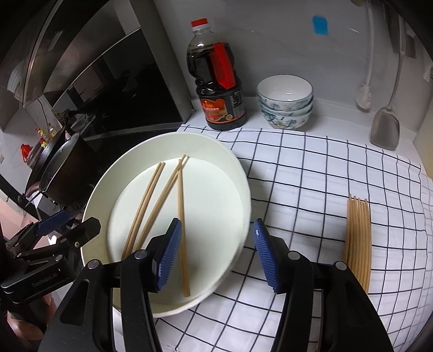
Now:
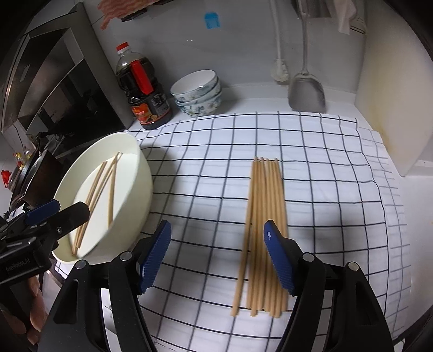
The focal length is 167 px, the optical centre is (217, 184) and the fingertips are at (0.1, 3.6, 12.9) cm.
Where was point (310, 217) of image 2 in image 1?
[384, 261]
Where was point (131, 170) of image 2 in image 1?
[207, 182]
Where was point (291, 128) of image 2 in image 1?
[375, 166]
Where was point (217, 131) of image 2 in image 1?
[310, 154]
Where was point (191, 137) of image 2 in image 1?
[281, 154]
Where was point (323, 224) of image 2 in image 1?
[391, 268]
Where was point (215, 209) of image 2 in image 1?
[315, 247]
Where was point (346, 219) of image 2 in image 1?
[404, 264]
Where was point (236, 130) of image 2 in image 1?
[329, 157]
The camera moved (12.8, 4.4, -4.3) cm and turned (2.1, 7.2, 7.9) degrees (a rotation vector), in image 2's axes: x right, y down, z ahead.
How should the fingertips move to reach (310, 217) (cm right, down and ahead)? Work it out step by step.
Same point in image 1: (384, 261)
Lens distortion: too large to triangulate
Depth ≈ 20.8 cm
Right of the camera ≈ 13.3 cm
Down from the camera ≈ 4.6 cm
From the fingertips = (right, down, depth) - fingertips = (13.3, 4.6, 20.8) - (0.1, 3.6, 12.9) = (13.2, 1.0, 7.9) cm
Between the fingers? no
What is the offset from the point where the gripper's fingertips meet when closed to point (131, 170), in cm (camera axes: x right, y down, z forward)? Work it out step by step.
Same point in image 1: (207, 182)
Lens distortion: too large to triangulate
Depth ≈ 30.8 cm
Right of the camera ≈ -17.5 cm
Down from the camera ≈ -3.0 cm
From the fingertips = (right, down, depth) - fingertips = (-17.5, -3.0, 30.8) - (0.1, 3.6, 12.9) = (-17.6, -6.6, 17.9) cm
Between the fingers? no
